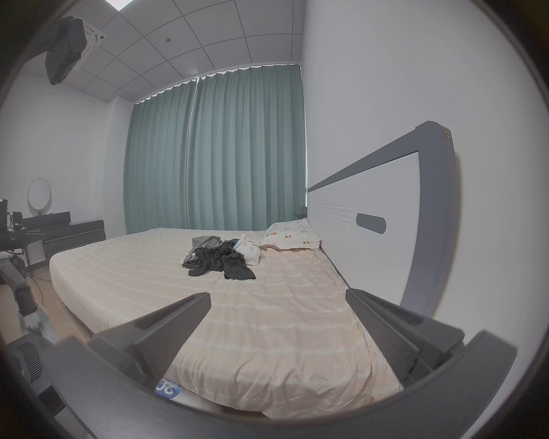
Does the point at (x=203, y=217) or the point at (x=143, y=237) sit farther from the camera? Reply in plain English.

That would be the point at (x=203, y=217).

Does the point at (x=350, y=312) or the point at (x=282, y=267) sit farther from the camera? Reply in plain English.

That would be the point at (x=282, y=267).

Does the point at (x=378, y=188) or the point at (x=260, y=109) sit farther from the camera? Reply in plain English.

That would be the point at (x=260, y=109).

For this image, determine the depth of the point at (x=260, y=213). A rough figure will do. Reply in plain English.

Roughly 6 ft.

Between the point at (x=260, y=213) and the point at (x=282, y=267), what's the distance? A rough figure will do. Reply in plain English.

That's roughly 4 ft.

